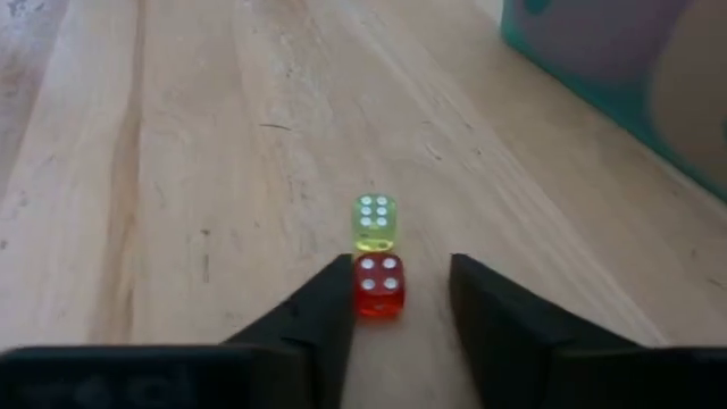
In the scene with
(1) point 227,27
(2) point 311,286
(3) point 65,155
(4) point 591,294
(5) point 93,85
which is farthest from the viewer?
(1) point 227,27

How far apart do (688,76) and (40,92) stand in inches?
10.40

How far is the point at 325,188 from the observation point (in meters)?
0.139

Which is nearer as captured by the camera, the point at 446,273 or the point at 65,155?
the point at 446,273

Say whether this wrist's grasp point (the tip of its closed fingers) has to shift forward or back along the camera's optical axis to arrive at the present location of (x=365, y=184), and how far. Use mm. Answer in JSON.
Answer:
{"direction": "forward", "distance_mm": 30}

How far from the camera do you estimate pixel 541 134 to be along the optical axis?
0.153 meters

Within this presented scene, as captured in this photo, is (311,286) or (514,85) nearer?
(311,286)

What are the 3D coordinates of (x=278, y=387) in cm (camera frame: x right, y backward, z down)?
(-1.0, -4.4, 2.1)

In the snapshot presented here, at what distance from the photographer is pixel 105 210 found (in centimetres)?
13.5

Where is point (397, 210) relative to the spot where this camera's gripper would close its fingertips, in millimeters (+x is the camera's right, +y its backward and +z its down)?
(0, -22, -18)

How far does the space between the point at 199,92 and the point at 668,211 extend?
0.641ft

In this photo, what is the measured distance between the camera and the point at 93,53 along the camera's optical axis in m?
0.193

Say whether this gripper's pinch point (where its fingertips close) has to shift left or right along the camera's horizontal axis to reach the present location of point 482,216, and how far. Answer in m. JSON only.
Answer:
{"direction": "right", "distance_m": 0.029}

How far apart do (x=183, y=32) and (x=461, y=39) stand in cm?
15.1

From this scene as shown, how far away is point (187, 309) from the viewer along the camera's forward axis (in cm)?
11.1

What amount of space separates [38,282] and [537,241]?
0.531ft

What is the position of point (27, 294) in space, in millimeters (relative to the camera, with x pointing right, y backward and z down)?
(-106, -116, 27)

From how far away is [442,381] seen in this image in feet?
0.315

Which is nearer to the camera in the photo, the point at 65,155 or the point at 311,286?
the point at 311,286

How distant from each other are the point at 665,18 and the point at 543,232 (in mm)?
79

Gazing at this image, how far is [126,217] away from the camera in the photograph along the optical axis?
133 mm

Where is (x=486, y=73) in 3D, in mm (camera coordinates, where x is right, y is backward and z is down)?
(58, -178, -65)

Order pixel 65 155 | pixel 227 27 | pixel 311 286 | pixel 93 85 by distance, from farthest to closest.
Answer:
pixel 227 27, pixel 93 85, pixel 65 155, pixel 311 286

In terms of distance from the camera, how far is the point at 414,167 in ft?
0.472

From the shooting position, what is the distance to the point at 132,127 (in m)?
0.160

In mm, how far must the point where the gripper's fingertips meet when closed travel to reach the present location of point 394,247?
15

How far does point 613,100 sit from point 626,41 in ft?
0.077
